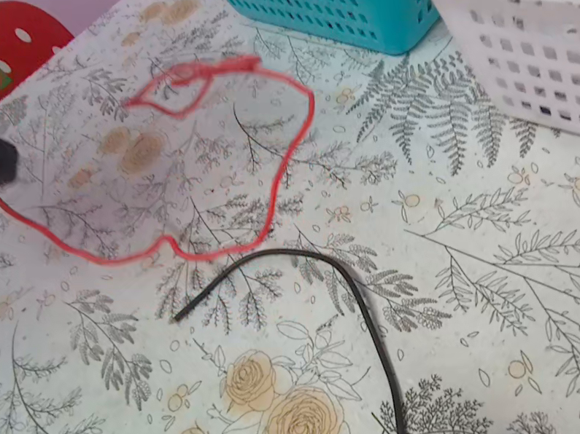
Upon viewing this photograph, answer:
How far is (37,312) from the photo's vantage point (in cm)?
35.4

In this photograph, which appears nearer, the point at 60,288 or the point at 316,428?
the point at 316,428

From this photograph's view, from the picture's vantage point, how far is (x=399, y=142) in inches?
11.63

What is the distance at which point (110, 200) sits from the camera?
0.392 m

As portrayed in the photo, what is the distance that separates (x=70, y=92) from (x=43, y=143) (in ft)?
0.203

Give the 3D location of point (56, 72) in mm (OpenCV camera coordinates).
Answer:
(-220, -128, 566)

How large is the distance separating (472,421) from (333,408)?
0.207ft

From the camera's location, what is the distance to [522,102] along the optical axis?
23.5 centimetres

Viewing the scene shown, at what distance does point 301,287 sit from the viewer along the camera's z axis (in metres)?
0.264

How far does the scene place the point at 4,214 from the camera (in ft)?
1.460

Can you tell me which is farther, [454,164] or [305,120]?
[305,120]

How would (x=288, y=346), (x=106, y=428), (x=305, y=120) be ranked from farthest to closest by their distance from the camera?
(x=305, y=120)
(x=106, y=428)
(x=288, y=346)

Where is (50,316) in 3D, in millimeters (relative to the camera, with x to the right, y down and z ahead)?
(-146, 62, 345)

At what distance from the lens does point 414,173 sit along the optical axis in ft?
0.901

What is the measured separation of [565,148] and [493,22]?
0.263 feet

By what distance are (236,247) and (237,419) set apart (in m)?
0.101

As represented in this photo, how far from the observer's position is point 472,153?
26.5 centimetres

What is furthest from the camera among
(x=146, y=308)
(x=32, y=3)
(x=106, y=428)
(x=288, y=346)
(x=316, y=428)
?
(x=32, y=3)

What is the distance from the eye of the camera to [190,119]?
410 millimetres

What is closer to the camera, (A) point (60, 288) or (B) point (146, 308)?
(B) point (146, 308)

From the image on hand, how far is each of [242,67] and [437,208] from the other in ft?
0.741

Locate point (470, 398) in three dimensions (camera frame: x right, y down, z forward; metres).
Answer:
(0.076, 0.071, 0.188)

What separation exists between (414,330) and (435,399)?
3.3 centimetres
